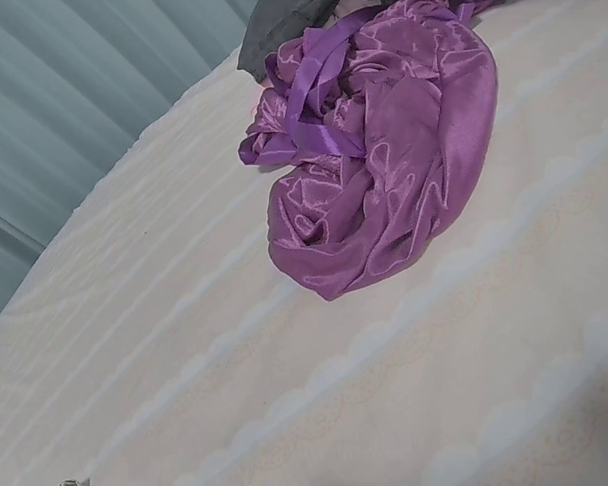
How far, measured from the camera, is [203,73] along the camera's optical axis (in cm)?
139.3

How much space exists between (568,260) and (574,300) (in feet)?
0.072

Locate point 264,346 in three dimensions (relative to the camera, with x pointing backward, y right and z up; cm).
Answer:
(-21.6, -2.5, -6.3)

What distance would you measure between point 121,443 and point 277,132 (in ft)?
1.012

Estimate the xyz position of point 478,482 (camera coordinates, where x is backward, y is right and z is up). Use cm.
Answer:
(-10.6, 6.8, -8.5)

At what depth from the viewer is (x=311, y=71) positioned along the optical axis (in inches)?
12.35

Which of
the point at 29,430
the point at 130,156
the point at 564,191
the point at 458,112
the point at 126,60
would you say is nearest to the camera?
the point at 564,191

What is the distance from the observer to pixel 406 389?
0.150m

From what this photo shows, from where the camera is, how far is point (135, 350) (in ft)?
0.998

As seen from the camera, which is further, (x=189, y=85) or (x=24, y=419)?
(x=189, y=85)

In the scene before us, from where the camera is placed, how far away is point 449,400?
136 millimetres

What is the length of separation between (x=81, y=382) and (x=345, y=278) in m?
0.327

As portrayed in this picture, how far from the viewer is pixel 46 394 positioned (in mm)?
382

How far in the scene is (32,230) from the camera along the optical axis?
52.23 inches

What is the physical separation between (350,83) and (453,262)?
19.8 centimetres

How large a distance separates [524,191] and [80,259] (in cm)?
73.2

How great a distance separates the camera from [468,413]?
0.127m

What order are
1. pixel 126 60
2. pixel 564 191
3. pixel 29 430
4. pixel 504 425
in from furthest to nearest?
pixel 126 60, pixel 29 430, pixel 564 191, pixel 504 425

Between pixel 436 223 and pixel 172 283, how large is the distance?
0.251 m

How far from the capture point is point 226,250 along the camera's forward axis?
317 mm

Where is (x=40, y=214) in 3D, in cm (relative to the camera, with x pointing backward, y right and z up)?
(-132.4, -107.6, 18.4)

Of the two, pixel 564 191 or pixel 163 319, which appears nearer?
pixel 564 191

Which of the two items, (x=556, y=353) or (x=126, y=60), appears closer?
(x=556, y=353)
